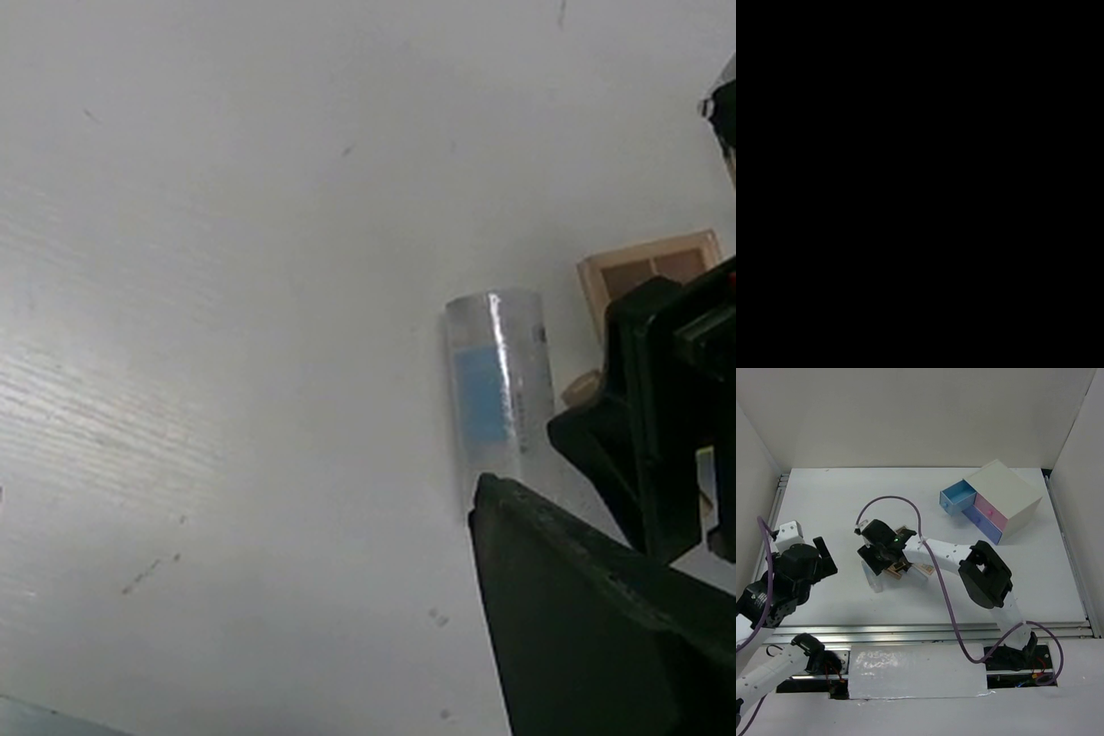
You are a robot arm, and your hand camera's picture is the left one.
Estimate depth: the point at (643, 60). 0.458 m
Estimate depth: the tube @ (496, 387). 0.374 m
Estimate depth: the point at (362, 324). 0.400 m
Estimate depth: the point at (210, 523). 0.370 m
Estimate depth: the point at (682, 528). 0.303 m
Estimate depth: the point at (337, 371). 0.394 m
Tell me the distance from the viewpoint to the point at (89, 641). 0.351 m
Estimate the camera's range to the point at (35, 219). 0.373 m
